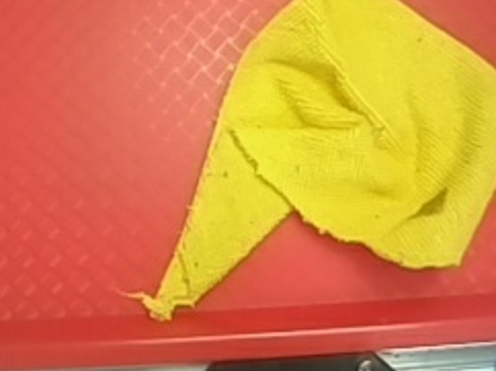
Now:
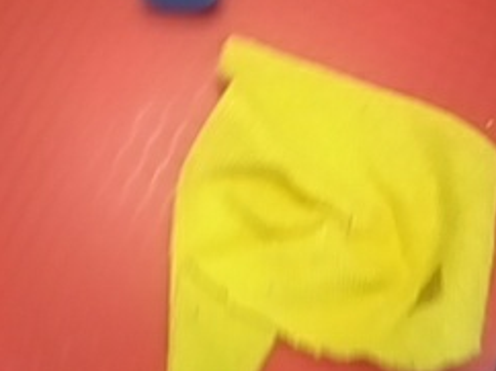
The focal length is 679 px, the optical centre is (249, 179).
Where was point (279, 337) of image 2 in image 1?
[293, 209]
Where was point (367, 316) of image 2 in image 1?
[371, 217]
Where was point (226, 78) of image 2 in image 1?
out of view
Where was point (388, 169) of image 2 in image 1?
[424, 97]
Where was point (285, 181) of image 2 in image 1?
[333, 82]
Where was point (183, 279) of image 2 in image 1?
[222, 142]
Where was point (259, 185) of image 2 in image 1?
[309, 80]
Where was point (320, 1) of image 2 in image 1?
out of view
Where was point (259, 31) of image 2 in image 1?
out of view
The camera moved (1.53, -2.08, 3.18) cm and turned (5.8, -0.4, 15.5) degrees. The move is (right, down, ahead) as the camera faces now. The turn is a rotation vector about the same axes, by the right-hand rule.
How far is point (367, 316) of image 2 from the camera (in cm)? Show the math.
Same point in image 1: (371, 217)
Lens distortion: small
Corrected for the turn = (371, 217) rotated by (-5.8, 0.4, -15.5) degrees = (392, 251)
Disparity in y = 251 − 316 = -65 px
Pixels from centre = 251 − 179 = 72 px
Depth = (focal length × move down − pixels from centre × move ahead) / disparity = (679 × (-2.08) − 72 × 3.18) / (-65) = (-1412.32 − 228.96) / (-65) = -1641.28 / (-65) = 25.3 cm
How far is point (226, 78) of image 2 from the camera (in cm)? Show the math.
Same point in image 1: out of view, so can't triangulate
Estimated depth ≈ 26.8 cm
